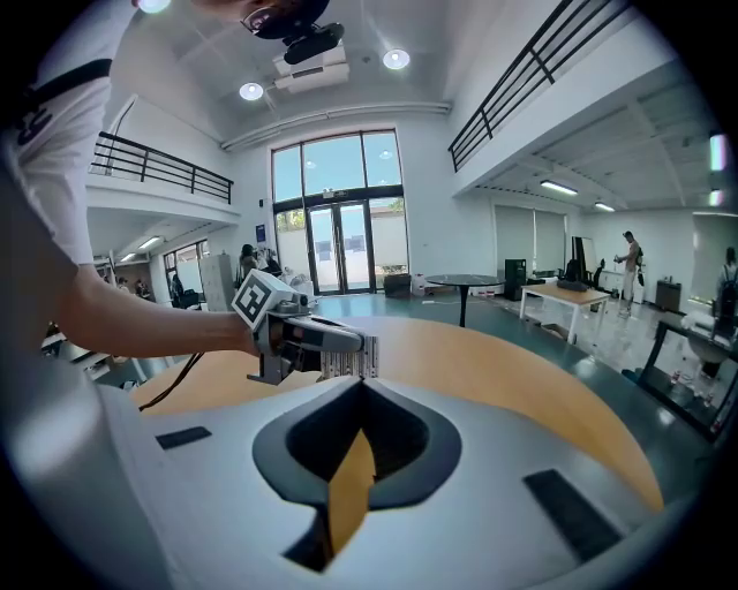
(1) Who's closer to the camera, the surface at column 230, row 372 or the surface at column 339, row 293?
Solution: the surface at column 230, row 372
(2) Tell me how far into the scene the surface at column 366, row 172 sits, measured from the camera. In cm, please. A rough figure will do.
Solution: approx. 354 centimetres
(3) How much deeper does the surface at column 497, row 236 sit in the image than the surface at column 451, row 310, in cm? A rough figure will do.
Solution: approx. 88 centimetres
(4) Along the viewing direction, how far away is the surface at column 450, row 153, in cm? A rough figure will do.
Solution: approx. 309 centimetres
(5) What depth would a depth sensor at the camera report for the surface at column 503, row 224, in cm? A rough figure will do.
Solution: approx. 347 centimetres
